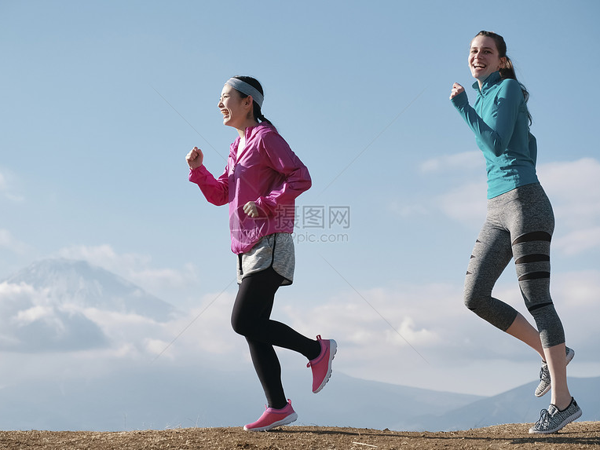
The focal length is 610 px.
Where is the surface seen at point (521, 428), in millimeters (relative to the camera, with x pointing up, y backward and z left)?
(-1425, -4289, -1548)

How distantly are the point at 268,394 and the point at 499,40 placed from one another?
280 cm

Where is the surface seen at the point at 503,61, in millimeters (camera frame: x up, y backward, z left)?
(1098, -4114, -1370)

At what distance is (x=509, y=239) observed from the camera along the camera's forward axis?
3.89m

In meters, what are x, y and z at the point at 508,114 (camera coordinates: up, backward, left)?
(0.68, -3.77, -1.29)

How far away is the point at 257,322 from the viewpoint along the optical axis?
12.4 ft

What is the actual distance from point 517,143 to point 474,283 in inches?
36.4

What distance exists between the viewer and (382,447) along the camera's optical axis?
350 centimetres

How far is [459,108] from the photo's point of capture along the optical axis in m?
3.76

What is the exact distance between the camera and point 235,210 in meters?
3.93

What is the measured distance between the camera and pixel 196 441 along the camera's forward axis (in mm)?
3535

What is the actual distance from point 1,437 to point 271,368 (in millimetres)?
1850

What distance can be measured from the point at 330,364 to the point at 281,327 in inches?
16.8

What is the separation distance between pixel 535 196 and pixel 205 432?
2532mm

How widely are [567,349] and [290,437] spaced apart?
6.35ft

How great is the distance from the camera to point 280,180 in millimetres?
3952

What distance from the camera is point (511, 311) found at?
397 centimetres

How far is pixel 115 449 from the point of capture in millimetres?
3479
